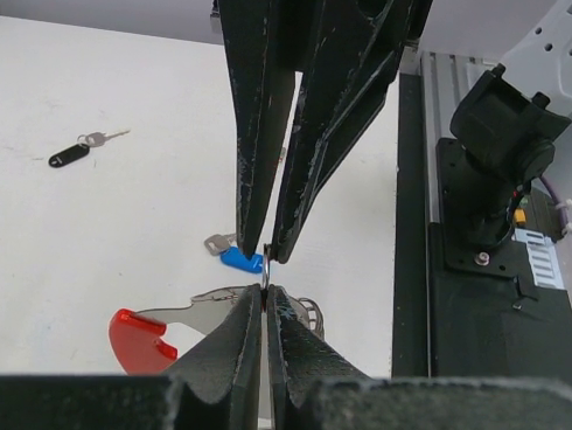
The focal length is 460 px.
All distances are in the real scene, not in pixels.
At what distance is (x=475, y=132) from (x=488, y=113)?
0.063 feet

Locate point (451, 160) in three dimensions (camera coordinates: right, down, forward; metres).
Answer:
(0.193, -0.063, 0.546)

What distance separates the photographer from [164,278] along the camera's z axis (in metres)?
0.429

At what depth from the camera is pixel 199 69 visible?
659 mm

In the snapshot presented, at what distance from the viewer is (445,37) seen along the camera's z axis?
0.708 meters

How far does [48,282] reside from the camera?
16.44 inches

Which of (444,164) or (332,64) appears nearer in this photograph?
(332,64)

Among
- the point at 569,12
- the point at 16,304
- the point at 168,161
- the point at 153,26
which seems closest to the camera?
the point at 569,12

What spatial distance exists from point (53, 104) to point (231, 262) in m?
0.344

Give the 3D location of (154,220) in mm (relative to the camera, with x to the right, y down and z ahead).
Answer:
(-137, 6, 474)

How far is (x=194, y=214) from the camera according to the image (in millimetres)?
484

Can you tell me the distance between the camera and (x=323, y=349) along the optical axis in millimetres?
92

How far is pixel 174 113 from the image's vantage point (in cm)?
59.1

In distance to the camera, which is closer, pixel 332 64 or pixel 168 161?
pixel 332 64

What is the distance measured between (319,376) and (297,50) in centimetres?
10.0

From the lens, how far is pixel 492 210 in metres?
0.476

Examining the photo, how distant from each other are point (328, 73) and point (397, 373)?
32.5 centimetres

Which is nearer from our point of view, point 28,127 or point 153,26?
point 28,127

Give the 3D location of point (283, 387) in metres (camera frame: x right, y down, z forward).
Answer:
(0.000, 0.027, 0.069)

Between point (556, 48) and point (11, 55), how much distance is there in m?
0.677

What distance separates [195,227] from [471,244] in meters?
0.282

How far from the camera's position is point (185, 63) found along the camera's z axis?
2.185 feet

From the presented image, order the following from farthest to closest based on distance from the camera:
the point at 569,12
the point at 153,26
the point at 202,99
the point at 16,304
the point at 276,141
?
the point at 153,26
the point at 202,99
the point at 16,304
the point at 569,12
the point at 276,141
